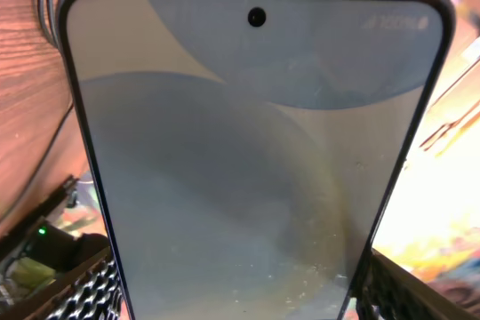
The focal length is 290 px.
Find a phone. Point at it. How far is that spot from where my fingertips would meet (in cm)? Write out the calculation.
Where the fingertips would meet: pixel (226, 262), depth ≈ 9.5 cm
Phone: pixel (246, 160), depth ≈ 6.9 cm
Ahead = object depth - fingertip depth = 6.9 - 9.5 = -2.6 cm
Right of the fingertips ≈ 0.5 cm
Down from the fingertips ≈ -3.4 cm
Distance = sqrt(ahead^2 + right^2 + down^2) = sqrt((-2.6)^2 + 0.5^2 + (-3.4)^2) = 4.3 cm
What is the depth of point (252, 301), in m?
0.095
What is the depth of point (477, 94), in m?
0.887
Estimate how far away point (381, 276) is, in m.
0.077
